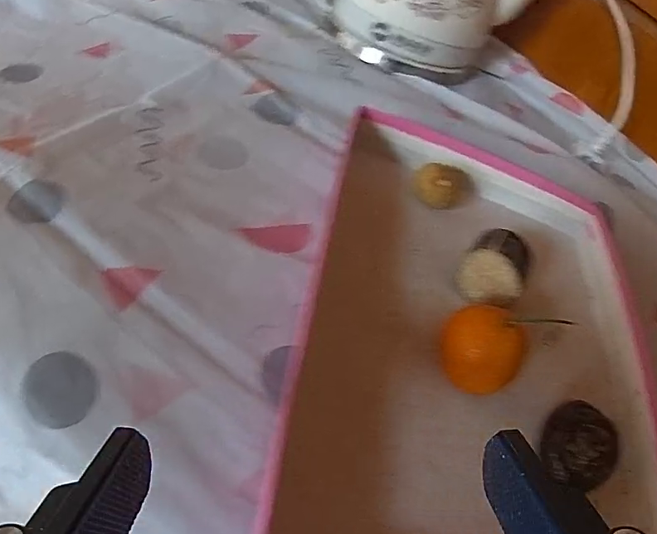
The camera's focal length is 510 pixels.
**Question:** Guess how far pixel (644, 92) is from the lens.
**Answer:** 43.0 cm

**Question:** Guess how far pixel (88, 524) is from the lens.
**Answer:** 7.1 cm

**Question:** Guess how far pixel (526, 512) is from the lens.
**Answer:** 8.3 cm

